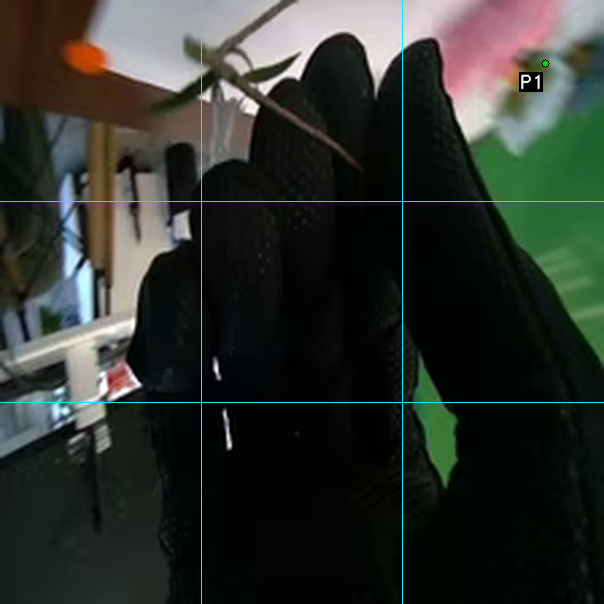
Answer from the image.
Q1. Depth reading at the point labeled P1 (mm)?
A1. Looks like 222 mm.

